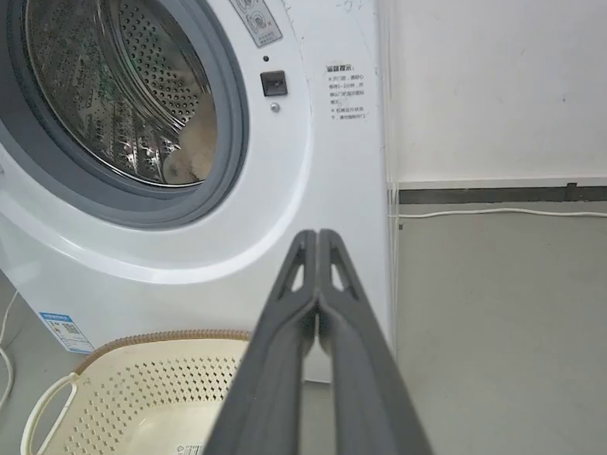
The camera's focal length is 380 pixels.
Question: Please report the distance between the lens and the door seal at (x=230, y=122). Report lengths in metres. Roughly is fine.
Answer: 0.37 m.

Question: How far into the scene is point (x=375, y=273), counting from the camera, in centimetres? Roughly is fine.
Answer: 43 cm.

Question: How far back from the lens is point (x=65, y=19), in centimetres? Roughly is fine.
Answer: 52 cm.

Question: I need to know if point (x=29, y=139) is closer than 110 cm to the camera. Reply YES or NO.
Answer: YES.

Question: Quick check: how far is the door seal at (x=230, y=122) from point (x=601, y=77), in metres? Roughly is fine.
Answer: 0.76 m.

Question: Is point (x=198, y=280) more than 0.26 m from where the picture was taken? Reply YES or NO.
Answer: YES.

